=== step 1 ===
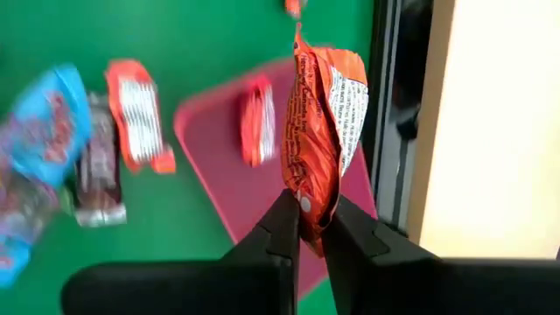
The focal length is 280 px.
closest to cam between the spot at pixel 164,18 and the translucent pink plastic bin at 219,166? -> spot at pixel 164,18
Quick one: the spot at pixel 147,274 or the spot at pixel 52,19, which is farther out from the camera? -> spot at pixel 52,19
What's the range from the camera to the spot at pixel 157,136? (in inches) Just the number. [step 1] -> 7.6
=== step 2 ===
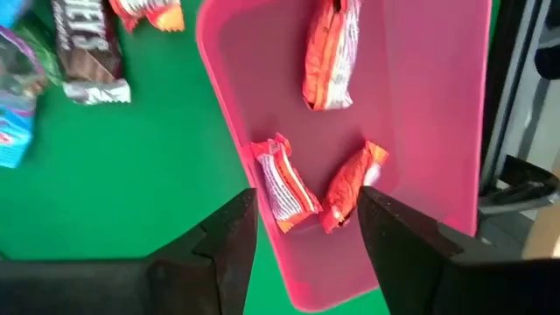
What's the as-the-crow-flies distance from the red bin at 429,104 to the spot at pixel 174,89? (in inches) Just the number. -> 6.2
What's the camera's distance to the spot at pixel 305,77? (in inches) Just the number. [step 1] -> 3.4
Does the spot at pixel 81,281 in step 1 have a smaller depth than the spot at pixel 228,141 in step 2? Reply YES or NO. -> YES.
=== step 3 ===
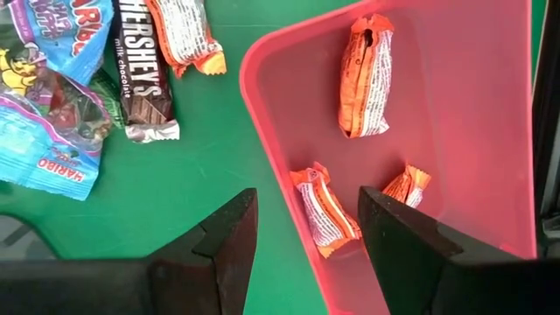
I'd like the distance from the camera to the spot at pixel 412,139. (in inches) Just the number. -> 8.0
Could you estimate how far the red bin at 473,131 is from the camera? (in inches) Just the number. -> 7.0
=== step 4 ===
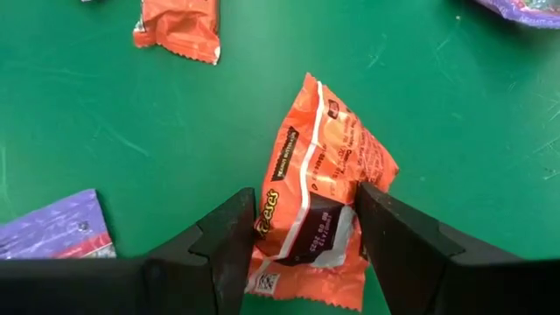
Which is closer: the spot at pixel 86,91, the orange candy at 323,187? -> orange candy at 323,187
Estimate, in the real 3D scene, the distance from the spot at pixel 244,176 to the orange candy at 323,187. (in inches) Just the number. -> 1.4
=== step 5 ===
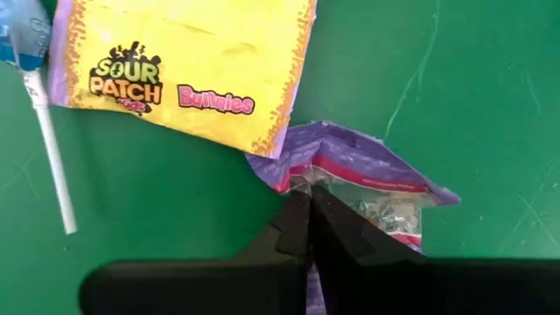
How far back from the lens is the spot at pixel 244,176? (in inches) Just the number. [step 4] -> 4.6
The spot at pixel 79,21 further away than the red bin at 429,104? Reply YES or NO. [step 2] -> NO.
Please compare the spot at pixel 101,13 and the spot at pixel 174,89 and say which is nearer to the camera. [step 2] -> spot at pixel 101,13
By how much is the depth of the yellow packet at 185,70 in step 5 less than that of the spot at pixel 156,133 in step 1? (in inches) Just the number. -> 4.1
